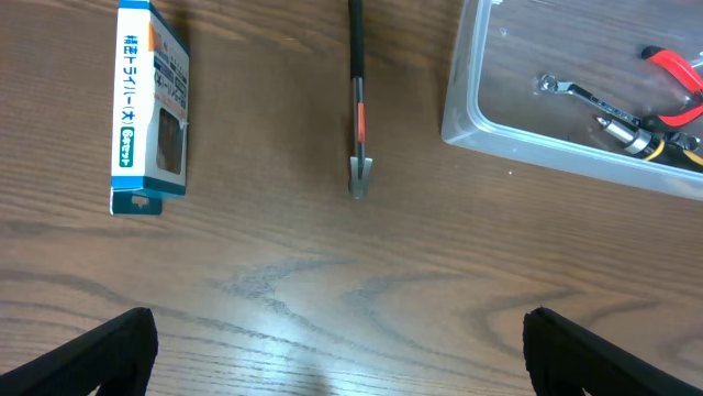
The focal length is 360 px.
Estimate depth: the blue-and-white box at (152, 56). No need to be exact.
Answer: 24 cm
how far left-right is the blue-and-white box at (152, 56) relative to the hand
No need to be exact.
Answer: Left by 14 cm
